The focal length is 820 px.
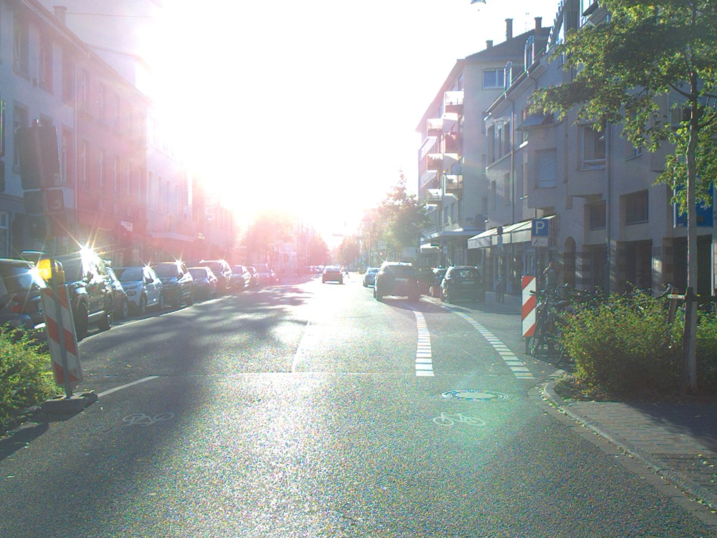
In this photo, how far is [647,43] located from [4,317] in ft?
30.3

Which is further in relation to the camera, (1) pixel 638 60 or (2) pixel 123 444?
(1) pixel 638 60

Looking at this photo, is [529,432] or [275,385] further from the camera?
[275,385]

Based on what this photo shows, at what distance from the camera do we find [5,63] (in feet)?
84.7

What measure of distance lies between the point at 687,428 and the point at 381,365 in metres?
5.52

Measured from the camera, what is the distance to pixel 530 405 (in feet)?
29.4

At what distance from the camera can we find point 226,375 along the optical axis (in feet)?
37.2

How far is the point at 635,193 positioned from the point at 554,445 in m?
21.4

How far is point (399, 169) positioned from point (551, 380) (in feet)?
176

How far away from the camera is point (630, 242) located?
28.0m

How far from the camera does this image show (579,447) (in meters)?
6.88

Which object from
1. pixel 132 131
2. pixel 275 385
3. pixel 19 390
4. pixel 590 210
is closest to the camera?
pixel 19 390

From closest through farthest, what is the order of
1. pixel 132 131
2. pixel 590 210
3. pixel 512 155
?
pixel 590 210
pixel 132 131
pixel 512 155

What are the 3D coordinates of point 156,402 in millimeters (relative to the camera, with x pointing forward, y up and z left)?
(9284, -1436, 2266)

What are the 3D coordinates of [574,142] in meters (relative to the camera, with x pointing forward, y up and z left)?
(30.00, 4.46, -8.01)

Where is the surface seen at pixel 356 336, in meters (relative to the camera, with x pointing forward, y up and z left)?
(17.07, -1.35, 0.03)

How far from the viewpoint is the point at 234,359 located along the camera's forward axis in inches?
507

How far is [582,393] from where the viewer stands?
32.4ft

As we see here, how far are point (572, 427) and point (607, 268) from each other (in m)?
21.6

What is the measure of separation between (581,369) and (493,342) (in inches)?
230

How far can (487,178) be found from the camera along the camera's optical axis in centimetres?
5198

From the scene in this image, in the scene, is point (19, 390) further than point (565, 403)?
No

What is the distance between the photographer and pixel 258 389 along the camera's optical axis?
1006cm
